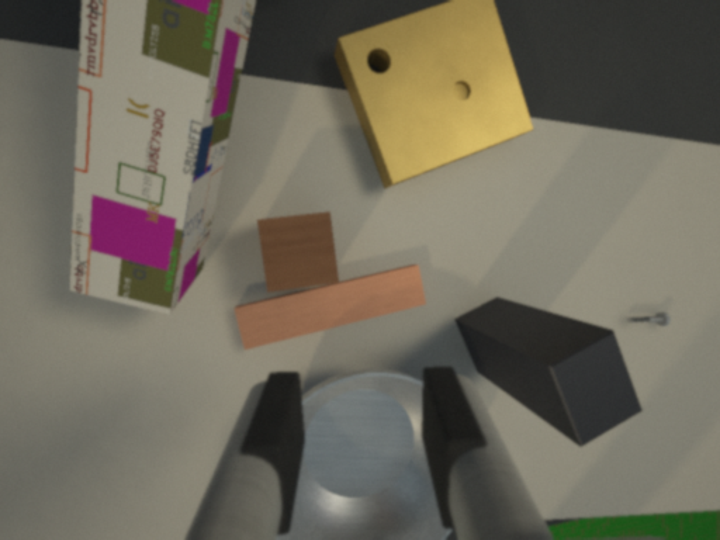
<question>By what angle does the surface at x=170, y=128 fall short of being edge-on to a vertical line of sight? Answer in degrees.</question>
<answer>68</answer>
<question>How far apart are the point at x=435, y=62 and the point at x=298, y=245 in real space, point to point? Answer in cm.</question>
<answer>12.3</answer>
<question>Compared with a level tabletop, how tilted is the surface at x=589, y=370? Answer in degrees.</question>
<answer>0</answer>
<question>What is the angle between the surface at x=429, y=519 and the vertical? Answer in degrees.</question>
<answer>21</answer>
